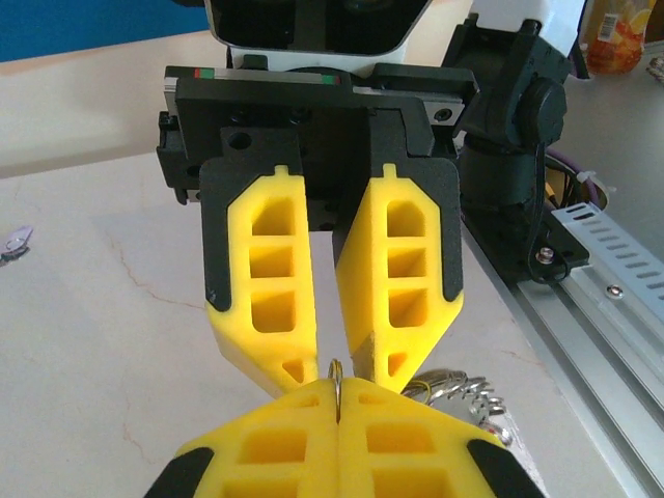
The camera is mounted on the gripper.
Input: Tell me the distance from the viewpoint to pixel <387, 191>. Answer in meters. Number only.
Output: 0.113
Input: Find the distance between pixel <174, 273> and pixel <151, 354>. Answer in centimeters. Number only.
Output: 8.7
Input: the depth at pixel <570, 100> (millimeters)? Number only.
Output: 541
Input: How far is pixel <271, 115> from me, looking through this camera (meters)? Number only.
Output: 0.118
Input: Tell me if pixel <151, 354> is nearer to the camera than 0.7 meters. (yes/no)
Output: yes
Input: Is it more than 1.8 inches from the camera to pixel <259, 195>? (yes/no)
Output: yes
